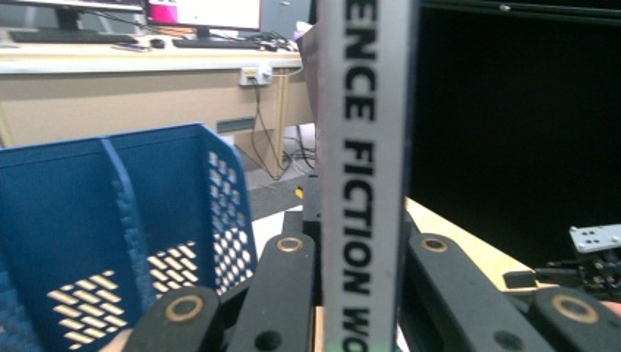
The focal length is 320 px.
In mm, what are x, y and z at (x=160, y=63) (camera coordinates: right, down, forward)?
(-614, -457, 1292)

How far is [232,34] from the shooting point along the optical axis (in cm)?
183.0

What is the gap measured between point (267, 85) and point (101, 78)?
0.73 meters

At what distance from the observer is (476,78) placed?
1.25 metres

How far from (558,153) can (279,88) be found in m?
1.25

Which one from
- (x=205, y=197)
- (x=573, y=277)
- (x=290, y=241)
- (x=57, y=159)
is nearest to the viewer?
(x=290, y=241)

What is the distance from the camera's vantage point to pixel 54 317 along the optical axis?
291mm

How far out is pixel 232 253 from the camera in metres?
0.32

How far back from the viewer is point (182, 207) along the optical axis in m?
0.33

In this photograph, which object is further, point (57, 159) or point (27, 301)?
point (27, 301)

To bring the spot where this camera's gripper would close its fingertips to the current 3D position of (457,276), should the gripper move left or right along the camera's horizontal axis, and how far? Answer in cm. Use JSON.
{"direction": "right", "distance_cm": 1.8}

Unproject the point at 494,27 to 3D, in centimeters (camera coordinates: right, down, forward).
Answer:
(66.8, -53.7, 114.0)

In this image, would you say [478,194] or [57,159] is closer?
[57,159]

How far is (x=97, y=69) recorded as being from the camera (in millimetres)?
1175

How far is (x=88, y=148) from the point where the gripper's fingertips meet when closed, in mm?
236

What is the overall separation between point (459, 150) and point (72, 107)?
1.58 meters

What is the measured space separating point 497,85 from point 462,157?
1.071ft

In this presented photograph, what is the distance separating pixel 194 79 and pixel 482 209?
136.5cm

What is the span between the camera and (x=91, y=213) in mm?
272

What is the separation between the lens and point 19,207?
23.8 centimetres

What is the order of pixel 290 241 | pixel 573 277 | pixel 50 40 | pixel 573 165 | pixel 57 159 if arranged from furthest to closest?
pixel 50 40 → pixel 573 165 → pixel 573 277 → pixel 57 159 → pixel 290 241

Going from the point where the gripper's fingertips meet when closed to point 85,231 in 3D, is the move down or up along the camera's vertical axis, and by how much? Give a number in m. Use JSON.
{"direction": "down", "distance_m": 0.042}

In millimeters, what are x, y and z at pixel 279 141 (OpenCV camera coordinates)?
(-184, -199, 1883)

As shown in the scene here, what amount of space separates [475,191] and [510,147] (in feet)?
0.80

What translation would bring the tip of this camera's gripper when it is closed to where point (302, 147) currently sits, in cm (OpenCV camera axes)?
(-6.3, -19.9, 208.2)

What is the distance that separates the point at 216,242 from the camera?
34.8 centimetres

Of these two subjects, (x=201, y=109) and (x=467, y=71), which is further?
(x=201, y=109)
